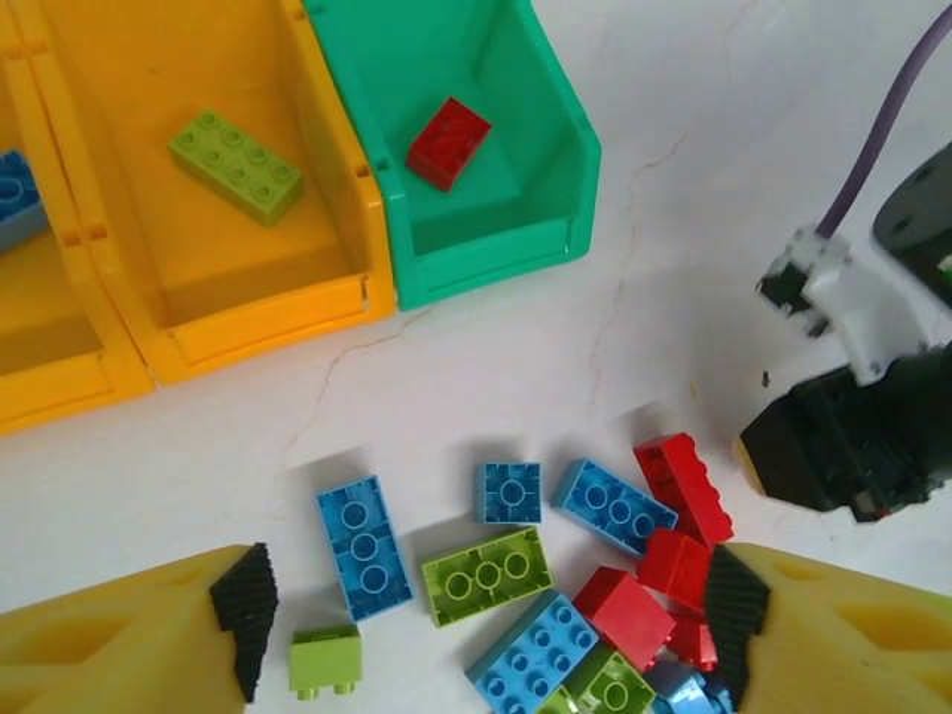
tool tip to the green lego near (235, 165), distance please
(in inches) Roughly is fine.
~11 inches.
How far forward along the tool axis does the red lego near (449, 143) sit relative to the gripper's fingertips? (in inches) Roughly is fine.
~12 inches.
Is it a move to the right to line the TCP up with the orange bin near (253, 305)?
No.
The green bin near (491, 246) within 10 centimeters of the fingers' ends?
No.
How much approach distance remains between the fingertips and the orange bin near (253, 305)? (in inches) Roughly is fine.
~7 inches.
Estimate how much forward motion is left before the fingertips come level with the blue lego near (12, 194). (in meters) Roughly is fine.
~0.22 meters.
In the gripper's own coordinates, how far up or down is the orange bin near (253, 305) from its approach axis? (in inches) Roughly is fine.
Down 1 inch.
